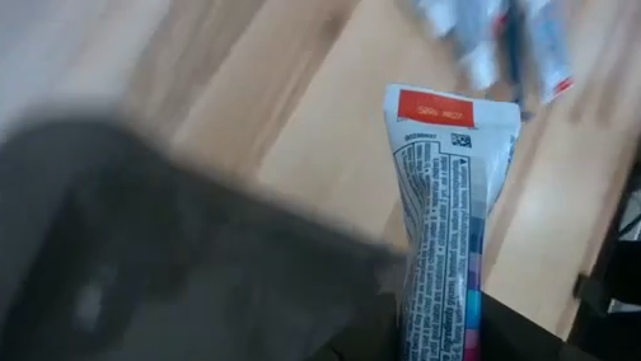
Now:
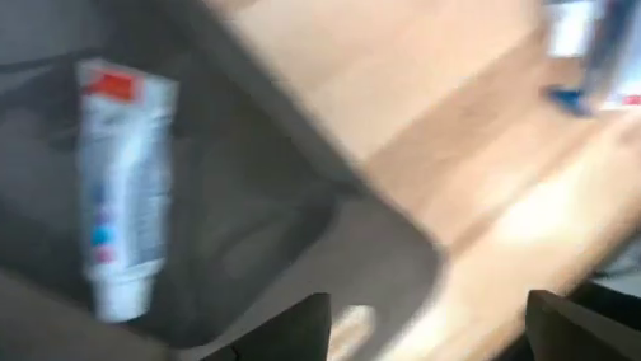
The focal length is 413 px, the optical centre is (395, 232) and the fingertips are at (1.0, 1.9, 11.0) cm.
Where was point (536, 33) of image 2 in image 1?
[459, 83]
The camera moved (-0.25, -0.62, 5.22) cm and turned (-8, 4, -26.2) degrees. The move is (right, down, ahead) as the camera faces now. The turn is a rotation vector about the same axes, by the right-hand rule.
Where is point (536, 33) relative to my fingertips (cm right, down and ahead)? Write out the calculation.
In image 1: (459, 83)
Lens distortion: small
With the camera's turn undone = (459, 83) rotated by (8, -4, 26.2) degrees = (508, 59)
Parallax in x = 508 - 536 = -28 px
Pixels from centre = 508 - 395 = 113 px
Depth = (focal length × move right - pixels from centre × move ahead) / parallax = (413 × (-0.25) - 113 × 5.22) / (-28) = (-103.25 - 589.86) / (-28) = -693.11 / (-28) = 24.8 cm
Right of the camera ≈ 8.5 cm
Down from the camera ≈ -12.1 cm
Offset = (right, down, depth) - fingertips = (8.5, -12.1, 24.8) - (1.0, 1.9, 11.0) = (7.5, -14.0, 13.8) cm
Is that point where the fingertips would close? no
